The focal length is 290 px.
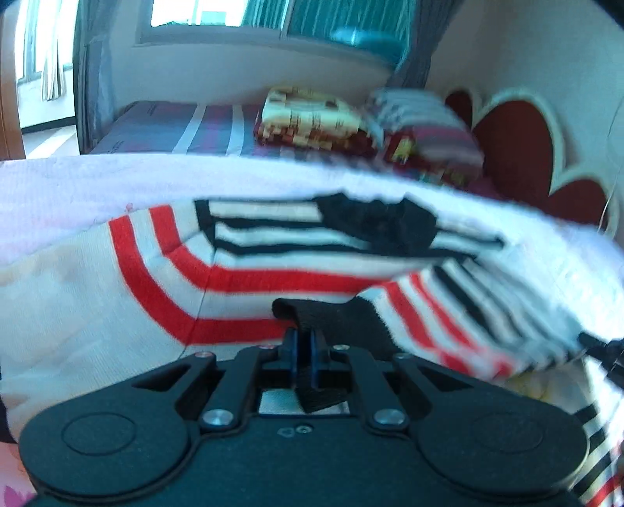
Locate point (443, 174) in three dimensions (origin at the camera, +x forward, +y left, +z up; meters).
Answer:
(1.169, -0.618, 0.405)

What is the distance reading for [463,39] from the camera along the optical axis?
123.3 cm

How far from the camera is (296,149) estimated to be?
1.064m

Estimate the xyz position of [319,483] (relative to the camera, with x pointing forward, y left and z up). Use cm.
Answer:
(4.3, -0.2, -4.1)

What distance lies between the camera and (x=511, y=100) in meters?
1.052

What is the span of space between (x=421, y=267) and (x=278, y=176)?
0.626ft

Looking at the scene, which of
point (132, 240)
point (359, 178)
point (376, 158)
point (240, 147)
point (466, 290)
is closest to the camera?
point (132, 240)

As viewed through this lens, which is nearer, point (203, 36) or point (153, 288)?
point (153, 288)

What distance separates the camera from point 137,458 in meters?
0.042

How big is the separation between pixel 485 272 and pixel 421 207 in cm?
11.6

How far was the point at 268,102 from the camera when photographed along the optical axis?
1.140 metres

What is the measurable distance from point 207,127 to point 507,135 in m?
1.474

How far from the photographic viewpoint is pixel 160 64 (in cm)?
112.2

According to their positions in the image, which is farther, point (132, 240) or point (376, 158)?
point (376, 158)

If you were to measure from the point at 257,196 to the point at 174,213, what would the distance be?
0.294 ft

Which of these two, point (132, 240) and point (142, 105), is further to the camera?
point (142, 105)

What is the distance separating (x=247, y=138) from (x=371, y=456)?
1.179 m

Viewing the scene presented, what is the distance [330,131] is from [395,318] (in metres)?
1.006

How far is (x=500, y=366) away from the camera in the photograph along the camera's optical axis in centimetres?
18.7

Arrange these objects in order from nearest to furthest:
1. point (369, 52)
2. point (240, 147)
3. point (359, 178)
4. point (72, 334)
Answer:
1. point (72, 334)
2. point (359, 178)
3. point (240, 147)
4. point (369, 52)

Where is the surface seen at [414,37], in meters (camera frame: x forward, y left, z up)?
(1.227, -0.633, 1.340)

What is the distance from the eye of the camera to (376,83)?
147.2 cm

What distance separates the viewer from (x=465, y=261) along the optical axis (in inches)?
11.18
